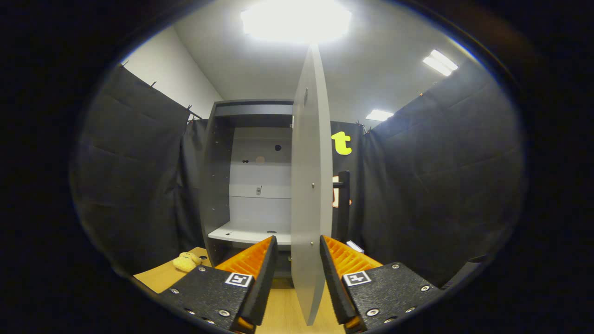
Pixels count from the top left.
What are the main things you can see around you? Open cabinet, dark curtains, ceiling lights, gripper fingers
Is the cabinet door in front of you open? Yes, the cabinet door is open.
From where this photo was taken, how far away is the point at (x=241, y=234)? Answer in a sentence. Its depth is about 565 mm.
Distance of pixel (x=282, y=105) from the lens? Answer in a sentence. Pixel (x=282, y=105) sits about 616 mm away.
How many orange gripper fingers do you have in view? There are two orange gripper fingers in view.
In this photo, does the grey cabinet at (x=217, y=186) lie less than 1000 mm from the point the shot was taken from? Yep.
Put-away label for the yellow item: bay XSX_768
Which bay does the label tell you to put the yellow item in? Bay XSX_768
